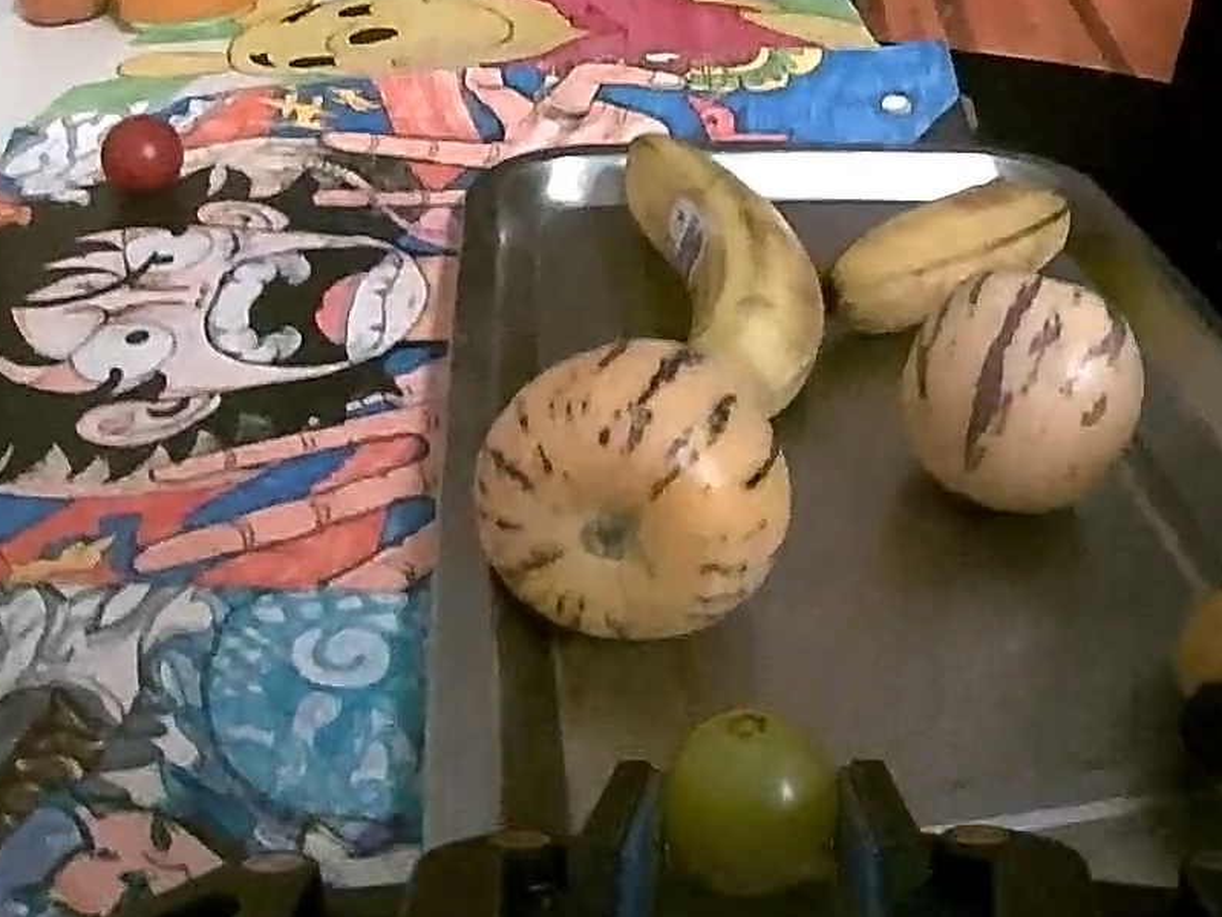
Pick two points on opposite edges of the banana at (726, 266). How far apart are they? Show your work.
Physical size ≈ 3.0 cm
Opposite edges: (684, 285), (796, 236)
Size in pixels = √((796 - 684)² + (285 - 236)²) = 122 px
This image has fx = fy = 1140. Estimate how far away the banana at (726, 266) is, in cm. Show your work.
Depth = focal length × physical size / size in pixels = 1140 × 3.0 / 122 = 28.0 cm
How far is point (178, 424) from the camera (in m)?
0.241
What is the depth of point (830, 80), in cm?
39.8
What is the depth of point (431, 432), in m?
0.249
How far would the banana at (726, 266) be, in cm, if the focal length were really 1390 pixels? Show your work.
Depth = focal length × physical size / size in pixels = 1390 × 3.0 / 122 = 34.2 cm
